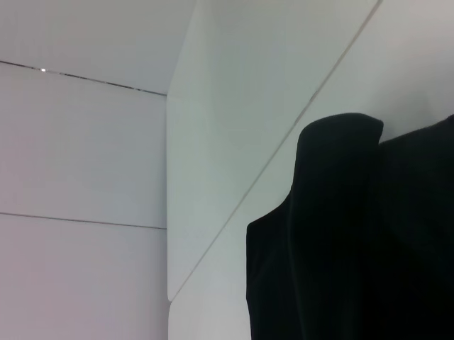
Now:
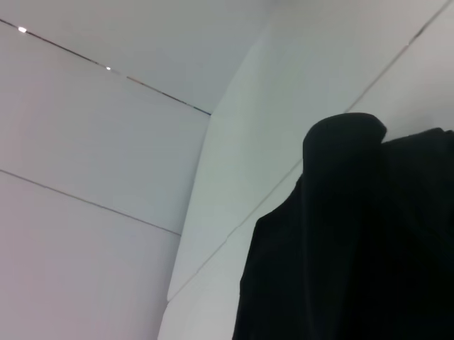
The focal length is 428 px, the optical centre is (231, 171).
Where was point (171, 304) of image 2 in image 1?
[174, 304]
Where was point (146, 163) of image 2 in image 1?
[111, 164]
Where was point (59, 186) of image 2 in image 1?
[25, 212]
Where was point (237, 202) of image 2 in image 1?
[218, 194]
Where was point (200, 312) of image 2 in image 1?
[207, 316]
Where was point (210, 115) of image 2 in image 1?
[165, 96]
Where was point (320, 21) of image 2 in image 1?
out of view
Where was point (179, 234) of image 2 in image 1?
[164, 228]
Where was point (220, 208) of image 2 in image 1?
[202, 201]
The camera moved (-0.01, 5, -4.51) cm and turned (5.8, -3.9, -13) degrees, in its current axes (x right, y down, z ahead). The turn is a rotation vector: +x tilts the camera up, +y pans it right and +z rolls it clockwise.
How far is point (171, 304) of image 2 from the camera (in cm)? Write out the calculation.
Match in image 1: (174, 304)
Lens distortion: small
With the camera's turn undone = (174, 304) rotated by (-5.8, 3.9, 13) degrees = (168, 338)
Shift in y = 338 - 304 = 34 px
Pixels from centre = 338 - 171 = 167 px
Depth = (focal length * move down - pixels from centre * move ahead) / shift = (428 * 5 - 167 * (-4.51)) / 34 = (2140 - (-753.17)) / 34 = 2893.17 / 34 = 85.1 cm
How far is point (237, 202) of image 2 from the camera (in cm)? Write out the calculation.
Match in image 1: (218, 194)
Lens distortion: small
With the camera's turn undone = (218, 194) rotated by (-5.8, 3.9, 13) degrees = (237, 237)
Shift in y = 237 - 202 = 35 px
Pixels from centre = 237 - 171 = 66 px
Depth = (focal length * move down - pixels from centre * move ahead) / shift = (428 * 5 - 66 * (-4.51)) / 35 = (2140 - (-297.66)) / 35 = 2437.66 / 35 = 69.6 cm
